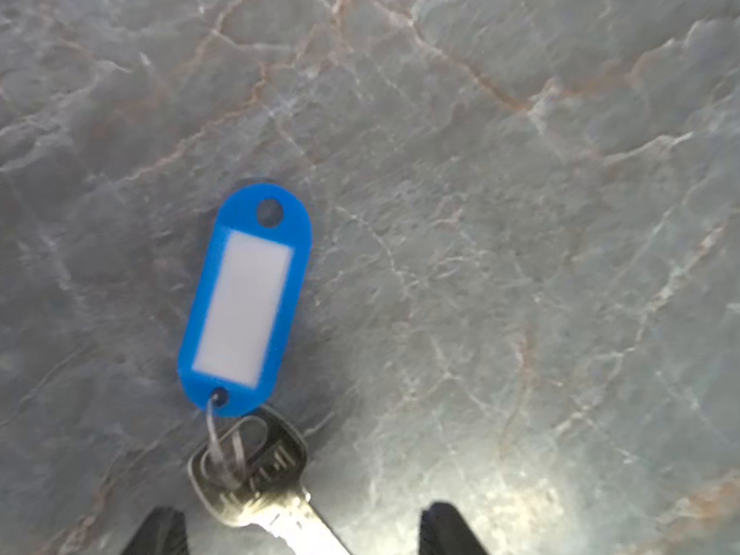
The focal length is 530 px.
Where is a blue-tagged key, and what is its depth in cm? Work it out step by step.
Position in the image: (259, 242)
Edge pixels: (198, 286), (293, 312)
Apparent span = √((293 − 198)² + (312 − 286)²) = 98 px
Actual span ≈ 2.2 cm
Depth = focal length × actual span ÷ apparent span = 530 × 2.2 ÷ 98 = 11.9 cm
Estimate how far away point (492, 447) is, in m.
0.127
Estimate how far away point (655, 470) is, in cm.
13.1
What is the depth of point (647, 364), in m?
0.131
